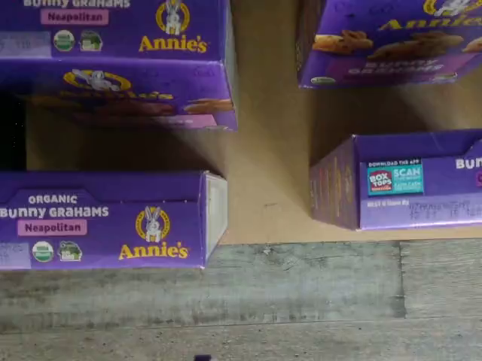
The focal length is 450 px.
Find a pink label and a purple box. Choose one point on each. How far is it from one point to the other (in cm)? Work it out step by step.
Pink label: at (35, 227), depth ≈ 20.7 cm
Purple box: at (71, 221), depth ≈ 20.7 cm
Offset across the image ≈ 1.6 cm
Depth offset = 20.7 − 20.7 = 0.0 cm
Distance = √(offset across the image² + depth offset²) = √(1.6² + 0.0²) = 1.6 cm
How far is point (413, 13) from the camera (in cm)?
25.2
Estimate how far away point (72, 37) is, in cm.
21.1
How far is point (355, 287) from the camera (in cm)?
47.0
